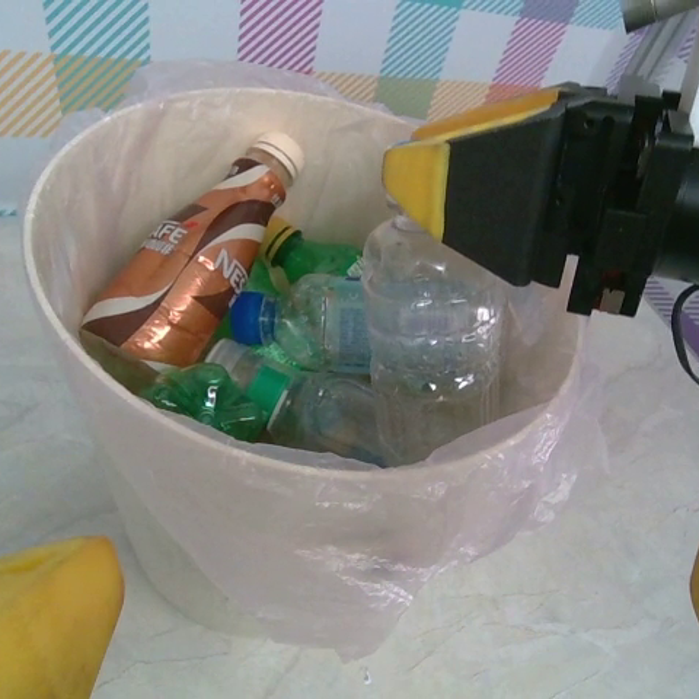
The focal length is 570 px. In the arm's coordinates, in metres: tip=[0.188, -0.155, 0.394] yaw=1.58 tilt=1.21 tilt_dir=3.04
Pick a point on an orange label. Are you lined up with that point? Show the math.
Orange label: pixel (192, 278)
Spot straight below the gripper: below the image
Offset right in the image ≈ -0.075 m
Offset up in the image ≈ 0.196 m
Image right, in the arm's axes = (cos(yaw), sin(yaw)) = (cos(1.58), sin(1.58)) = (-0.009, 1.000)
Image up, in the arm's axes = (-sin(yaw), cos(yaw)) = (-1.000, -0.009)
Move = offset right × image right + offset up × image up = -0.075 × (-0.009, 1.000) + 0.196 × (-1.000, -0.009) = (-0.195, -0.077) m
Goal = tip + move = (0.188, -0.155) + (-0.195, -0.077) = (-0.007, -0.232) m
Length of the move = √((-0.195)² + (-0.077)²) = 0.210 m
Lined up (within 0.02 m)? 0.210 ≥ 0.02, so no
